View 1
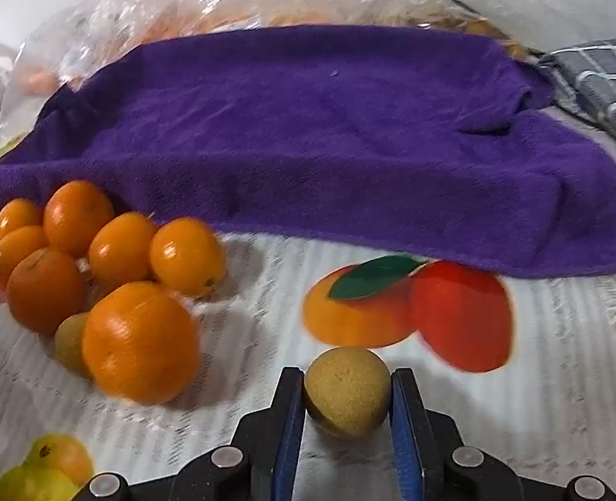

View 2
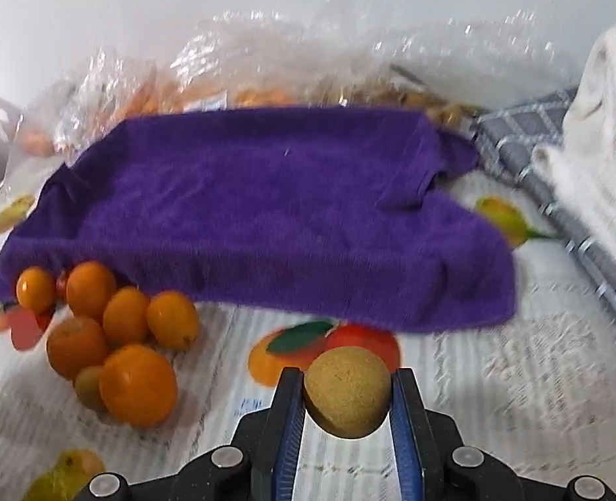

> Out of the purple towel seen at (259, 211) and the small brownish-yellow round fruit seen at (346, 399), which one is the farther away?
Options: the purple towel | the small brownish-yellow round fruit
the purple towel
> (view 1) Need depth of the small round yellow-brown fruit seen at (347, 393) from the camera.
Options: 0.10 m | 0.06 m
0.10 m
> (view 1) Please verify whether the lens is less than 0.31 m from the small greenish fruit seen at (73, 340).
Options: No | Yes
Yes
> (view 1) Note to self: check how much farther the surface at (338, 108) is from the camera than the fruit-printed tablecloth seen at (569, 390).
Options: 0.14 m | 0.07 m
0.14 m
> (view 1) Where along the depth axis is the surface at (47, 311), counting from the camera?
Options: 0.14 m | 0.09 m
0.14 m
